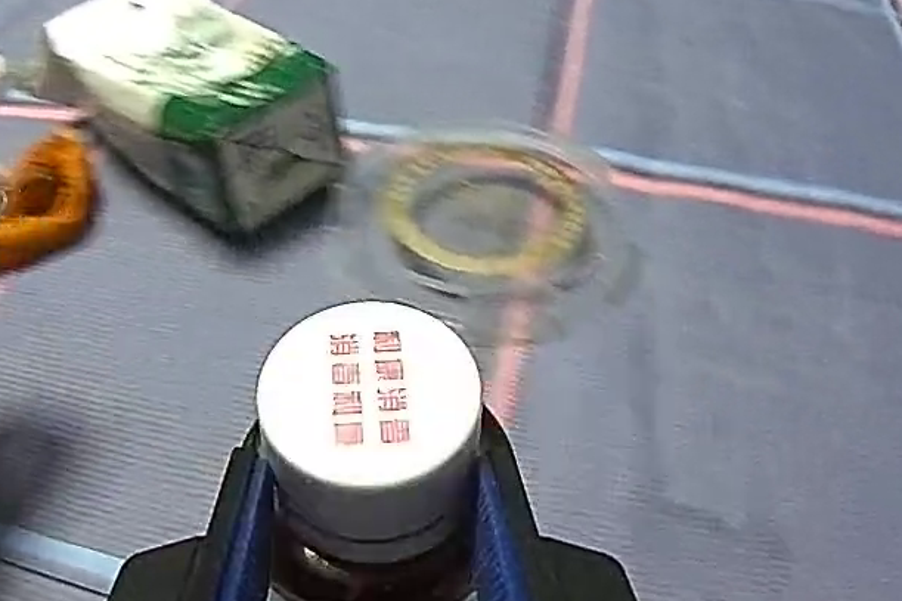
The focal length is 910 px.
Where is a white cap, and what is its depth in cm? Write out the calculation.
Position in the image: (369, 393)
Opposite edges: (369, 301), (369, 561)
Span in pixels = 561 - 301 = 260 px
Real span ~ 3.5 cm
Distance from the camera = focal length * real span / span in pixels = 910 * 3.5 / 260 = 12.2 cm
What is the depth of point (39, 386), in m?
0.22
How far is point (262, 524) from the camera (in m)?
0.11
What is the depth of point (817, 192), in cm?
27.1
